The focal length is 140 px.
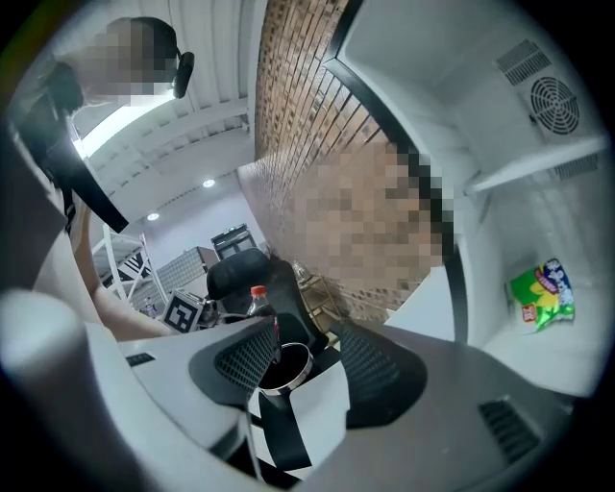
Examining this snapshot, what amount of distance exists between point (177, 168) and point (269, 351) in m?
2.570

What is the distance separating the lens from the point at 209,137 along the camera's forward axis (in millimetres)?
1551

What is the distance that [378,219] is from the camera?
58.0cm

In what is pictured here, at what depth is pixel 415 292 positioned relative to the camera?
35.8 cm

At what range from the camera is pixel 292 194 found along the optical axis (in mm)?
1276

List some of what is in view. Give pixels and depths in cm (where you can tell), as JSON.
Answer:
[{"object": "held bottle", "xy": [257, 300], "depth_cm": 27.3}, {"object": "bin", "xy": [306, 361]}]

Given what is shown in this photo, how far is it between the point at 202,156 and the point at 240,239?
279.9 cm

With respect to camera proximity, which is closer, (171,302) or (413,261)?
(171,302)

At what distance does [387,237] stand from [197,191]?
5.188 m

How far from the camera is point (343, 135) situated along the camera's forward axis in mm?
509

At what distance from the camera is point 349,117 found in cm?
43.5

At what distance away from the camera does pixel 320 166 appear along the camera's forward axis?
756 mm

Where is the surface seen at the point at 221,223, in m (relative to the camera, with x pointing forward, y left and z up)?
(4.031, 2.450, 0.680)

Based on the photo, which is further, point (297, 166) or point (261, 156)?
point (261, 156)

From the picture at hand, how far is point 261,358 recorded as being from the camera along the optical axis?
0.254 feet

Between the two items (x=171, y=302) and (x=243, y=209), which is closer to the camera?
(x=171, y=302)

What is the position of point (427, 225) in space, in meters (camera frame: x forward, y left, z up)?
(0.390, -0.415, 0.068)

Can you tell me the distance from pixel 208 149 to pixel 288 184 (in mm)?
1455
